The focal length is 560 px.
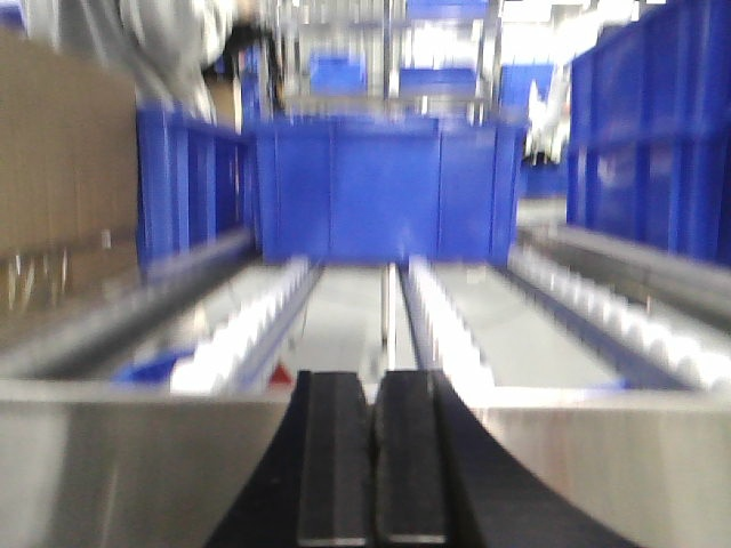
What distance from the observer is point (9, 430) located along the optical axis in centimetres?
21.1

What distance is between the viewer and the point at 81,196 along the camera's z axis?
0.493 metres

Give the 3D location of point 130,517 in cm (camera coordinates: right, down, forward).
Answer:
(-8.4, 9.4, 20.3)

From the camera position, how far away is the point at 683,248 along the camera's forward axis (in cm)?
65.7

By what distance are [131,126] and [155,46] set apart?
30.79 inches

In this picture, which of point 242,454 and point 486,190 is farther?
point 486,190

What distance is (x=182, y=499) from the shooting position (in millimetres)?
206

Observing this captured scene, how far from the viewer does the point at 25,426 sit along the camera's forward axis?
21.2cm

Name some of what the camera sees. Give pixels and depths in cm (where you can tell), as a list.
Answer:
- steel rail [137, 456]: 20.9 cm
- roller tracks [447, 307]

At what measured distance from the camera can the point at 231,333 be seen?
40.0 centimetres

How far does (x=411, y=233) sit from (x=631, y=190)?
36.7cm

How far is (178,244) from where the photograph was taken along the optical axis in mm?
631

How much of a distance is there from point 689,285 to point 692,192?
0.699ft

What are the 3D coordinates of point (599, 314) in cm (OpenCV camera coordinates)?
(17.9, 4.6, 43.3)

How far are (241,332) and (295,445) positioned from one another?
1.054ft

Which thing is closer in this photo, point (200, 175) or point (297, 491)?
point (297, 491)

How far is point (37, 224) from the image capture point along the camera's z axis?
0.442m

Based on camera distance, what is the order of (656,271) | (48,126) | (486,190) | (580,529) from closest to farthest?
(580,529)
(48,126)
(656,271)
(486,190)
